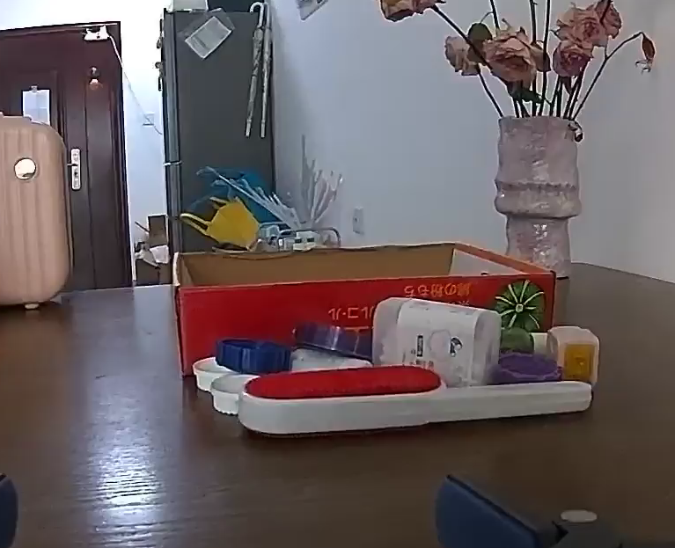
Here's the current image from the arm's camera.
Please give distance of the surface at (x=641, y=505) from the surface at (x=584, y=369). Answer in centimeters. roughly 17.1 centimetres
Which is the far one, the surface at (x=631, y=409) or the surface at (x=62, y=155)? Farther: the surface at (x=62, y=155)
Could you check which is nearer to the camera, the surface at (x=513, y=10) or the surface at (x=584, y=369)? I'd say the surface at (x=584, y=369).
The surface at (x=304, y=66) — depth? Answer in centimeters. That's 284.7 centimetres.
what is distance of the surface at (x=392, y=465) to the camera
Answer in centimeters. The surface at (x=392, y=465) sits about 35.4 centimetres away.
50 centimetres: is the surface at (x=641, y=505) farther than that from the camera? Yes or no? No
How far are the surface at (x=62, y=155) and the surface at (x=392, y=465) from each other? Answer in centimeters. About 60.6 centimetres, straight-line.
